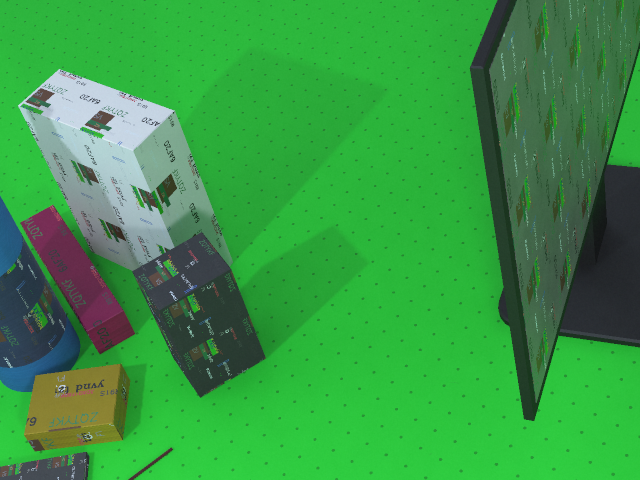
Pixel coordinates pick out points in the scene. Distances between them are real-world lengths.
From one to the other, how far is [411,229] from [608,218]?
0.645ft

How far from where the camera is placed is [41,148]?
1.23m

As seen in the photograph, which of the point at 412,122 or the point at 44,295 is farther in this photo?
the point at 412,122

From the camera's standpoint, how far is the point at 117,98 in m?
1.16

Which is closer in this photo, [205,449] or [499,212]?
[499,212]

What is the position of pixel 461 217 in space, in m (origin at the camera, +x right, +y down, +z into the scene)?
(0.144, -0.023, 1.260)

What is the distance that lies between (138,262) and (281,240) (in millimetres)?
150

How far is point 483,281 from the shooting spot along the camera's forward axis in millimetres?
1196

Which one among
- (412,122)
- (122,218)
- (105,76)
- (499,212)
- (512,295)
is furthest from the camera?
(105,76)

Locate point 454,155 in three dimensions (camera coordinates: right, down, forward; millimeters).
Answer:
(144, -90, 1324)

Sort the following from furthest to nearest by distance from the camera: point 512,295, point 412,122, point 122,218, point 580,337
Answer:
1. point 412,122
2. point 122,218
3. point 580,337
4. point 512,295

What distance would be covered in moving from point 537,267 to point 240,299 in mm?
332

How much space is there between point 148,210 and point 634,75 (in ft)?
1.83

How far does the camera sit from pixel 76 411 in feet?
3.78

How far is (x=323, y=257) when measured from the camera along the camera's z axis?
126.2cm

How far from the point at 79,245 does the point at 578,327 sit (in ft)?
1.71

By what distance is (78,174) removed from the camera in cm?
121.5

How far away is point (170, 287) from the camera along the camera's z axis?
1.09 metres

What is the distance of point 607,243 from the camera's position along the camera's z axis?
3.881 feet

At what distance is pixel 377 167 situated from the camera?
133.6 cm

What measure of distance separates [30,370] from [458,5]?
681 millimetres

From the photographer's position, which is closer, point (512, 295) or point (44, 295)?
point (512, 295)

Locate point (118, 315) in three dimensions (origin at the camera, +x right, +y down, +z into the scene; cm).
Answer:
(-19.8, 7.4, 121.6)
